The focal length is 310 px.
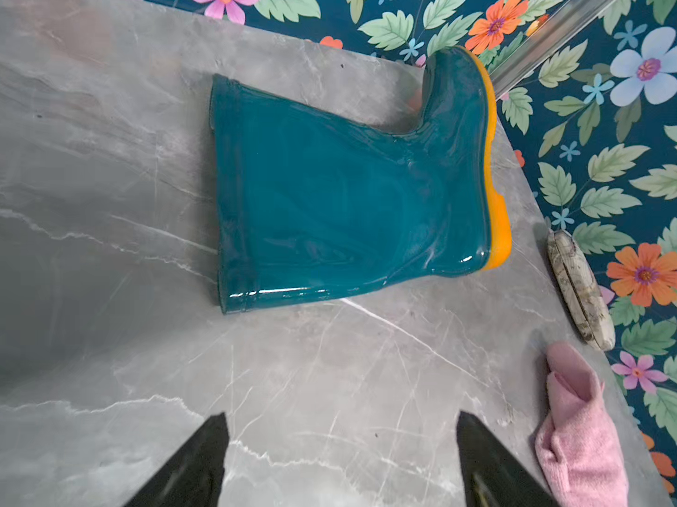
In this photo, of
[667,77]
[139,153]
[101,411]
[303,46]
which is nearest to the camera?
[101,411]

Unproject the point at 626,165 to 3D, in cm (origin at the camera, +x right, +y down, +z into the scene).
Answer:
(41.0, -11.8, 42.5)

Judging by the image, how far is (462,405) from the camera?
0.280 meters

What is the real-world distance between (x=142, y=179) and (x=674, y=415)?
69.6cm

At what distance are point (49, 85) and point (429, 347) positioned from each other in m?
0.335

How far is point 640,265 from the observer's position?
429mm

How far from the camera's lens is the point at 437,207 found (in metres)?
0.286

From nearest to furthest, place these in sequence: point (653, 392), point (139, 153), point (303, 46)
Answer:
1. point (139, 153)
2. point (303, 46)
3. point (653, 392)

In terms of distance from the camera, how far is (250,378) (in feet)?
0.674

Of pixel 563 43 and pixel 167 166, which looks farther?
pixel 563 43

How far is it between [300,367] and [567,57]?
573mm

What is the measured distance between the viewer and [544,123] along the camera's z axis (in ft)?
1.636

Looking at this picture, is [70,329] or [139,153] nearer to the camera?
[70,329]

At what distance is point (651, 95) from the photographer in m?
0.394

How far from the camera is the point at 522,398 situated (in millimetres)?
321

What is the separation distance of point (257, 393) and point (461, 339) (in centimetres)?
20.4

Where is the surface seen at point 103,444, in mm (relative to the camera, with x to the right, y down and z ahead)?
(-119, 92, 164)

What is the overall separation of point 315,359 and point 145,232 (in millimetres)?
139

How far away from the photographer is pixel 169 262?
20.6 cm

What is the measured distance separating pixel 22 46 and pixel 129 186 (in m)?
0.107

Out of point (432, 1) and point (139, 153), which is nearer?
point (139, 153)

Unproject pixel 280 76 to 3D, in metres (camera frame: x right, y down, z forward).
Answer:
(-0.057, -0.164, 0.309)

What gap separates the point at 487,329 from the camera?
1.083 ft
